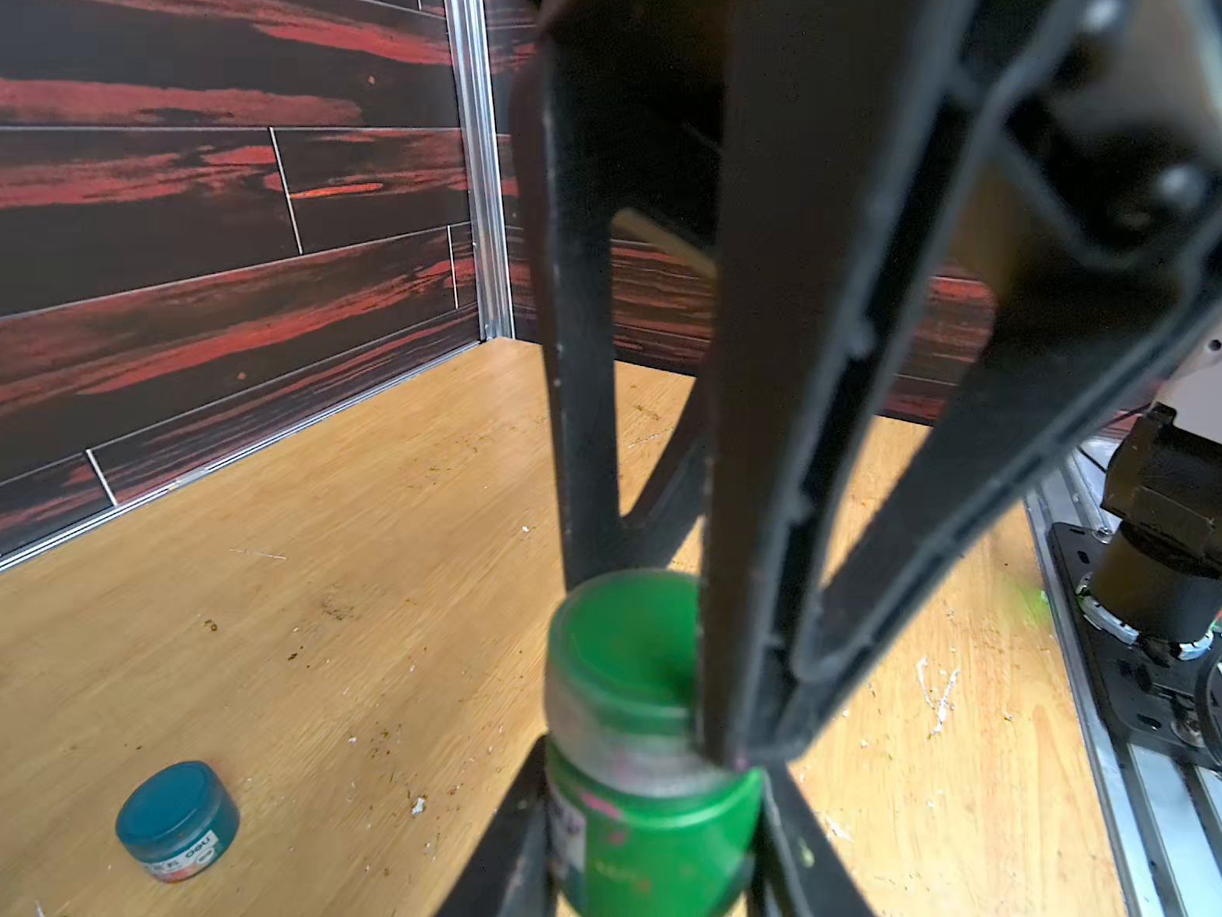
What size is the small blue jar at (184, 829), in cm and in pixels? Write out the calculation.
Physical size ≈ 4.4 cm
Endpoints: (148, 780), (210, 865)
Size in pixels = √((210 − 148)² + (865 − 780)²) = 105 px
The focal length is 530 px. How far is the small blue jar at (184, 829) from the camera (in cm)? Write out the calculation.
Distance from the camera = focal length × physical size / size in pixels = 530 × 4.4 / 105 = 22.2 cm
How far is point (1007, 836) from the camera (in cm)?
25.8
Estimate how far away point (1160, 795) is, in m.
0.277
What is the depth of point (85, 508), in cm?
43.9
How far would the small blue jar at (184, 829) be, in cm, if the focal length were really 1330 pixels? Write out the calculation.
Distance from the camera = focal length × physical size / size in pixels = 1330 × 4.4 / 105 = 55.7 cm
